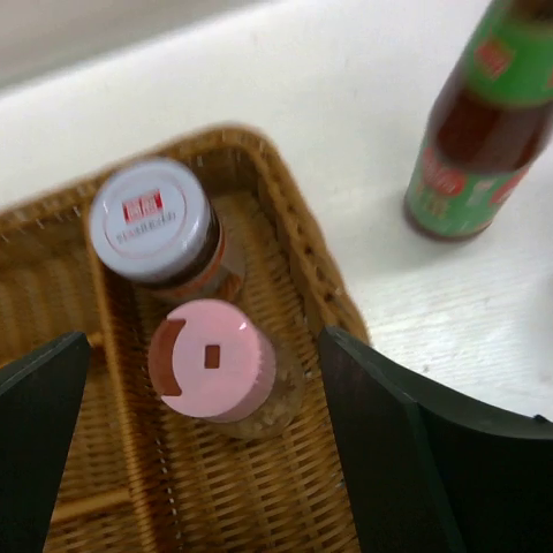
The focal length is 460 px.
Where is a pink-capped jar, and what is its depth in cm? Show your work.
Pixel: (217, 369)
Endpoints: (189, 416), (260, 331)
Size in the image = √((260 - 189)² + (416 - 331)²) = 111 px
Real size ≈ 4.2 cm
Depth = focal length · real size / size in the image = 460 · 4.2 / 111 = 17.4 cm
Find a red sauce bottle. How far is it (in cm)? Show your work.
Pixel: (498, 106)
Endpoints: (443, 86), (548, 139)
Size in the image = √((548 - 443)² + (139 - 86)²) = 118 px
Real size ≈ 4.9 cm
Depth = focal length · real size / size in the image = 460 · 4.9 / 118 = 19.1 cm
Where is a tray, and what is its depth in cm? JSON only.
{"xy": [152, 483], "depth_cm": 23.6}
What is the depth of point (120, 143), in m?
0.374
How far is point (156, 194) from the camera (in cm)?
22.6
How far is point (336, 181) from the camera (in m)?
0.318
